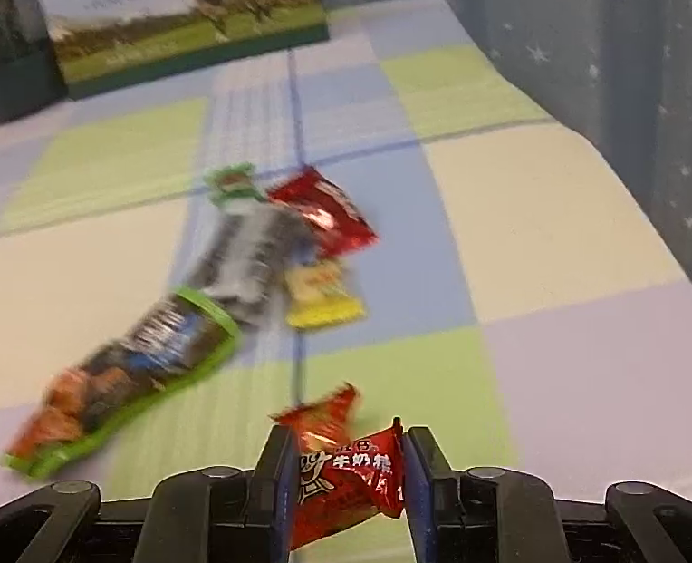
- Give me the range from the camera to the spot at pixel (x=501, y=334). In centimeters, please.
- Approximately 26.9 centimeters
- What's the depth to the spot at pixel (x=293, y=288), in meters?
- Approximately 0.300 meters
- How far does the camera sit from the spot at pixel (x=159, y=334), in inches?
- Approximately 11.1 inches
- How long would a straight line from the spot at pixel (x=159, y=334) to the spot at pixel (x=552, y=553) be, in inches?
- Approximately 9.2 inches
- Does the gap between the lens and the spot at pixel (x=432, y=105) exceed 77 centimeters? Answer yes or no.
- No
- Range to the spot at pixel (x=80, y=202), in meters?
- Approximately 0.434 meters
